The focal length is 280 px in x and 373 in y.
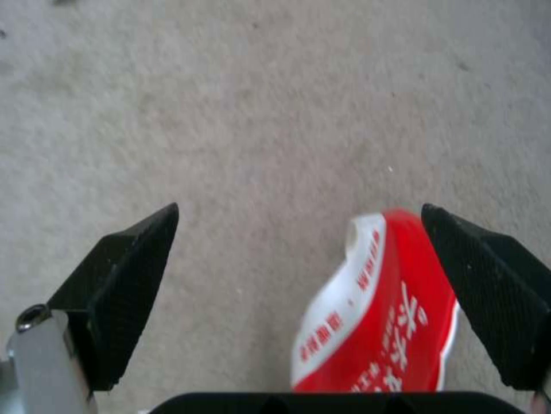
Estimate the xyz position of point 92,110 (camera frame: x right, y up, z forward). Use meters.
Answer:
(-0.192, 0.077, 0.292)

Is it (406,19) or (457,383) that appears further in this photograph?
(406,19)

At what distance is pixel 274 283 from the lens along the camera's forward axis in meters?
0.216

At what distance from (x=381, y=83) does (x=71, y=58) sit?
0.364m

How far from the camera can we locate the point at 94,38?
346 millimetres

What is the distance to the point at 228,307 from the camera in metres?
0.207

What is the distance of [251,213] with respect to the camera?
0.242 m

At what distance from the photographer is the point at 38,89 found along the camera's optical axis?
305 mm

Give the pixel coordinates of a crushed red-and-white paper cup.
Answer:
(379, 311)

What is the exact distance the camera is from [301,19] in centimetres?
37.0

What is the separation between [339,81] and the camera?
0.318 metres

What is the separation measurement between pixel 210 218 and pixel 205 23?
22.8 cm

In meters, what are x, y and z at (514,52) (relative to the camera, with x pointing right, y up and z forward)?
(0.302, 0.146, 0.348)

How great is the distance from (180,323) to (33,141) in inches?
8.44

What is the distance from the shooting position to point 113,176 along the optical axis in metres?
0.256

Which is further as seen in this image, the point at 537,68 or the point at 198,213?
the point at 537,68

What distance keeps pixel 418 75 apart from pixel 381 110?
7.1 centimetres

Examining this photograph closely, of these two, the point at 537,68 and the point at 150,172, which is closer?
the point at 150,172
